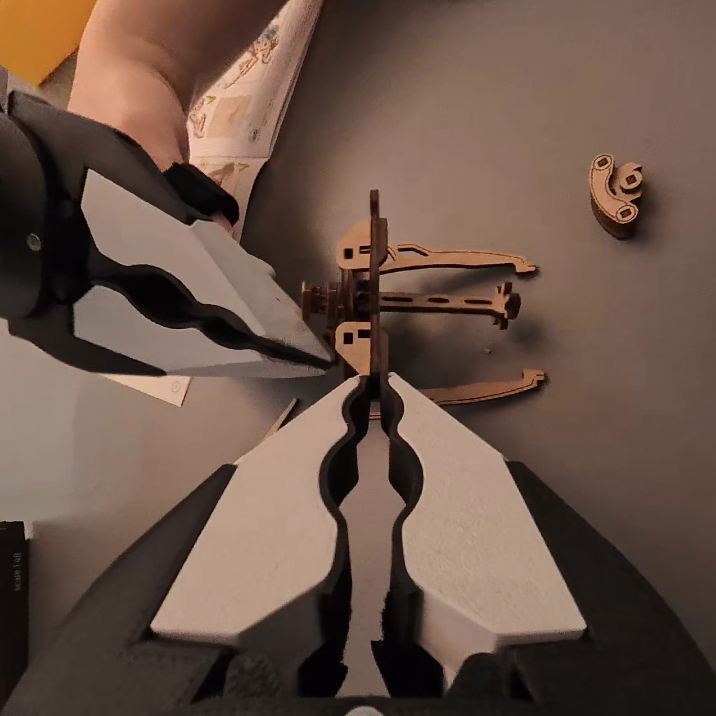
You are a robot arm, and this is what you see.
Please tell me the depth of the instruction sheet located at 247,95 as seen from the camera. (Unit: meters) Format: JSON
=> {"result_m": 0.306}
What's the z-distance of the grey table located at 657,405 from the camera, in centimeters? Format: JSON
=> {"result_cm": 15.5}
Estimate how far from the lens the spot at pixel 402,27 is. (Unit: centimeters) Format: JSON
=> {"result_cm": 26.7}
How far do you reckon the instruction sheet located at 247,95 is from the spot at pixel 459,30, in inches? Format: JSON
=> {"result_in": 5.2}
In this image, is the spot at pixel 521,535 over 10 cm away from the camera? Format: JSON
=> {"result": false}
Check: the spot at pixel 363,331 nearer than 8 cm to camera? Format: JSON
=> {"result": false}
